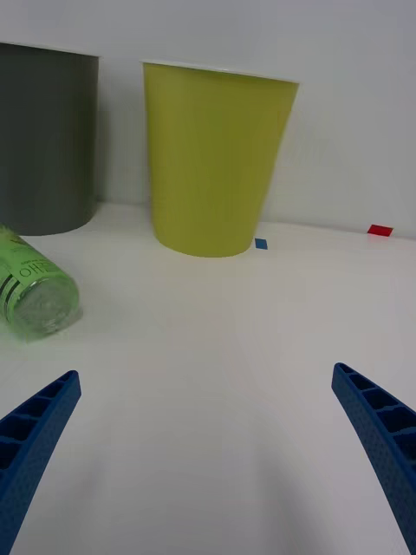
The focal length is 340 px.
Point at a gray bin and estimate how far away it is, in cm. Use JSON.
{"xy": [48, 114], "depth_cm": 40.5}
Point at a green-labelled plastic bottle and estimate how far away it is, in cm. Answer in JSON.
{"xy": [32, 293], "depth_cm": 28.1}
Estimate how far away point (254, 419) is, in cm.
26.4
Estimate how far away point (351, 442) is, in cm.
25.6
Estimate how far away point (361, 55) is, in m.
0.50
